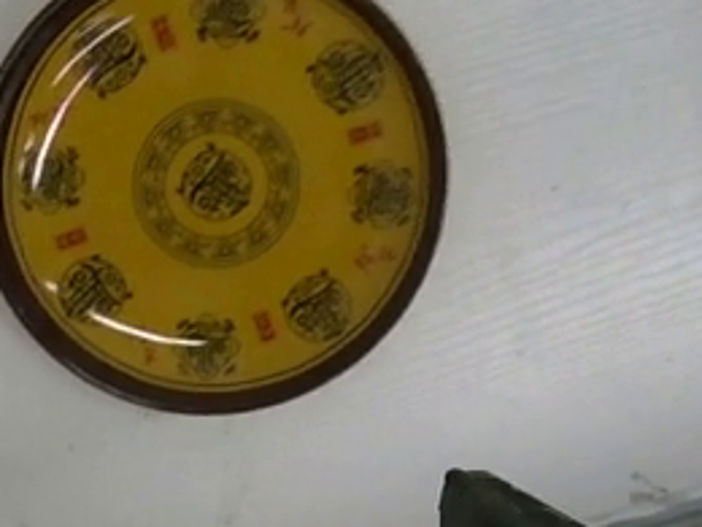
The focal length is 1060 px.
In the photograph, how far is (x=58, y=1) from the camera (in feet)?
1.042

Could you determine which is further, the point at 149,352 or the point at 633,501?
the point at 633,501

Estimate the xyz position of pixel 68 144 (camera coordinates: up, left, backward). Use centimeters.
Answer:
(3.9, 9.1, -33.6)

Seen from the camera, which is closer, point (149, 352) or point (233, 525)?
point (149, 352)

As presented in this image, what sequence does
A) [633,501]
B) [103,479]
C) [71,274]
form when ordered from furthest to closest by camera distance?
[633,501], [103,479], [71,274]

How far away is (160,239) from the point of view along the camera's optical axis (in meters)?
0.349

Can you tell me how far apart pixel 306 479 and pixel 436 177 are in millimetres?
117

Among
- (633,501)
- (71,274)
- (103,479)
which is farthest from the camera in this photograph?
(633,501)

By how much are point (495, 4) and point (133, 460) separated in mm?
194

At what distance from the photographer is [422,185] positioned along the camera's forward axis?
35.3cm

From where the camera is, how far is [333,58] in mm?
346

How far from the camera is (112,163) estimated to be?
1.118 ft

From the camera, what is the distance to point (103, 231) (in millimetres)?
345

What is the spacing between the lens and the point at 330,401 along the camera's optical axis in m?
0.377

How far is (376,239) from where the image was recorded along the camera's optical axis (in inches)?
14.16

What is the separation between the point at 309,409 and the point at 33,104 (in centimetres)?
14.1

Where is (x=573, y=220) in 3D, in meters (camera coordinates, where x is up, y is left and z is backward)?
(0.013, -0.073, -0.379)

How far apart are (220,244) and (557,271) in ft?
0.384

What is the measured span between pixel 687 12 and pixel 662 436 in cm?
14.7

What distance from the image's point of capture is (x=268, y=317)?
0.362 m

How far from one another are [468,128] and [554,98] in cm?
2.9

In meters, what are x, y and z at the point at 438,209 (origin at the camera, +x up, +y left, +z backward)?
(0.016, -0.026, -0.352)

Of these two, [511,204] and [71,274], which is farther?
[511,204]
